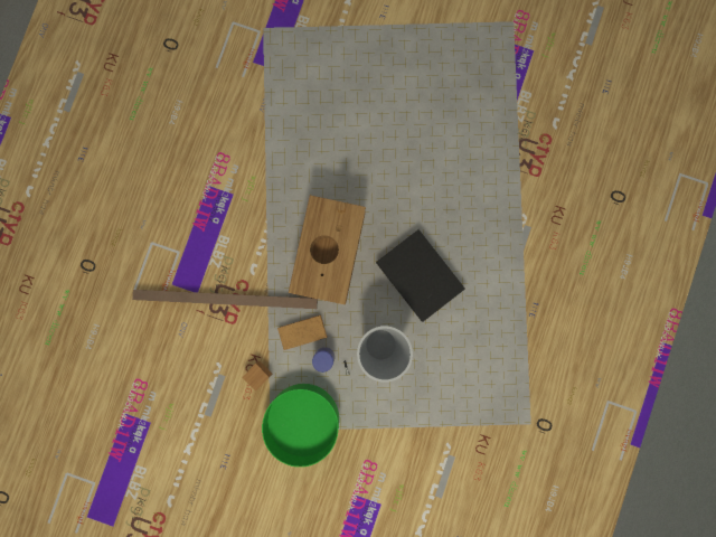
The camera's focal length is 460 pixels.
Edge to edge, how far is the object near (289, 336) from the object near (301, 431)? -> about 0.054 m
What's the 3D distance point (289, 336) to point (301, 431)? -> about 0.140 m
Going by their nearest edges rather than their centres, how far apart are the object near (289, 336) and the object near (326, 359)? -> about 0.013 m
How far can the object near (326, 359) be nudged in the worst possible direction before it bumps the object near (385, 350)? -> about 0.041 m
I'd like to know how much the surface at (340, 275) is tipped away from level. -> about 0 deg
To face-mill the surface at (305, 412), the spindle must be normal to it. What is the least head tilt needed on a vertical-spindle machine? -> about 0 deg
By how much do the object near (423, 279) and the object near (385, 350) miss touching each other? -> about 0.042 m
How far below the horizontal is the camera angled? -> about 87 deg
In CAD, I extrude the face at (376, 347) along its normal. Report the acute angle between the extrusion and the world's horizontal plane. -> about 90 deg
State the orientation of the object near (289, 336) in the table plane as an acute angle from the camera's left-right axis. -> about 16 deg
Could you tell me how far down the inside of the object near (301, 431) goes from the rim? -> about 0.036 m
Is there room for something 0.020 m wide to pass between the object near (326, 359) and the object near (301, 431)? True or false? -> true
